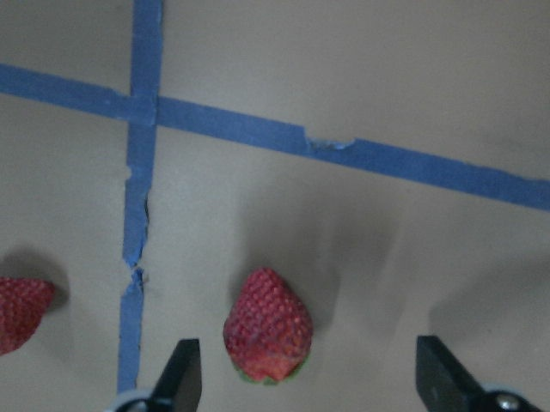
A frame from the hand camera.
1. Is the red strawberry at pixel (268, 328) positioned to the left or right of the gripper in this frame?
For alignment with the red strawberry at pixel (268, 328), the direction of travel is left.
